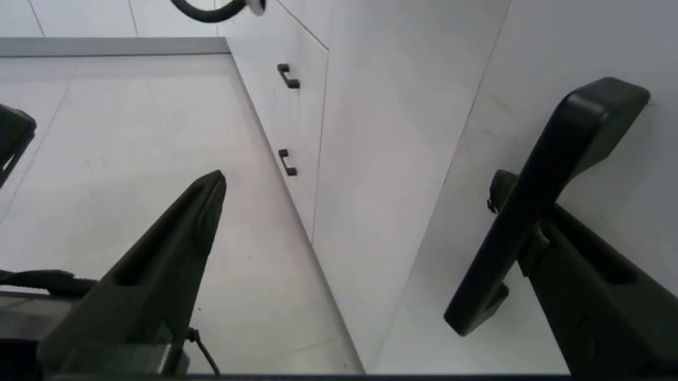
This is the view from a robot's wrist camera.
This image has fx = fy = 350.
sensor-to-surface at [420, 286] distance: 36.0 centimeters
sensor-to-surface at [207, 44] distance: 185.4 centimeters
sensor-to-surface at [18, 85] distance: 161.2 centimeters
